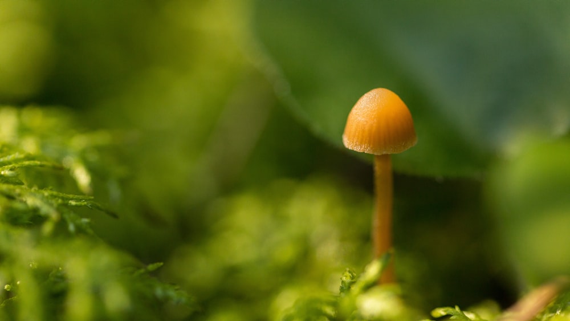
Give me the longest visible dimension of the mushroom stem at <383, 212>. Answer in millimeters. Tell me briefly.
Estimated 17 millimeters.
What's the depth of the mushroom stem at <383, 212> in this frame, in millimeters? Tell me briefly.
Maybe 101 millimeters.
